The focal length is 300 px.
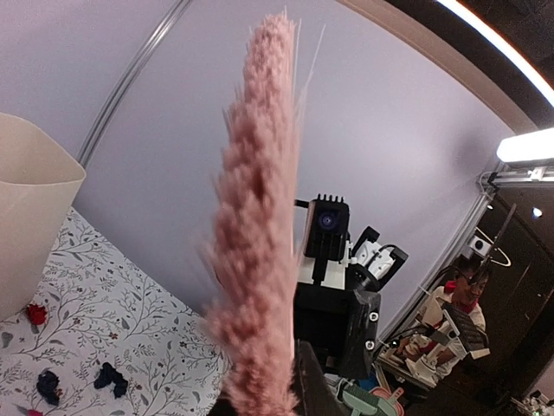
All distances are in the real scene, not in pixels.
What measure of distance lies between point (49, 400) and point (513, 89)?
10.007ft

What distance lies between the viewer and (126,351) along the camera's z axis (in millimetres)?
450

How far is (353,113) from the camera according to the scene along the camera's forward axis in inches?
27.92

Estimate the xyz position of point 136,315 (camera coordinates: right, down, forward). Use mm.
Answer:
(-296, 238, 558)

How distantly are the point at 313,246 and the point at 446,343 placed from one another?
2.660ft

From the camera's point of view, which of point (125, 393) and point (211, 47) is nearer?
point (125, 393)

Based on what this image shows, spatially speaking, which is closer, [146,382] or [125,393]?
[125,393]

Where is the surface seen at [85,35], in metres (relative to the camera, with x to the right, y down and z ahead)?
(-0.450, -0.400, 0.526)

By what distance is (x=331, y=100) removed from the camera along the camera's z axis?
71.3 centimetres

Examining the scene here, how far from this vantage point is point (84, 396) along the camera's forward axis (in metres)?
0.307

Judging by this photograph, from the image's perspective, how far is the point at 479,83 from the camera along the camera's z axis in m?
1.815

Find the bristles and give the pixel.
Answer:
[260,261]

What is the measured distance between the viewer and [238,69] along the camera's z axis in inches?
28.91

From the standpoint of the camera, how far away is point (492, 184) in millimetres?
624

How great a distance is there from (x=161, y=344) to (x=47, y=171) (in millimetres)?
396

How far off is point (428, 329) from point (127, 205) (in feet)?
3.086

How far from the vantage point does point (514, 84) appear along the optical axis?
176.1 cm

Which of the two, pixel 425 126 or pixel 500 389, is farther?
pixel 500 389
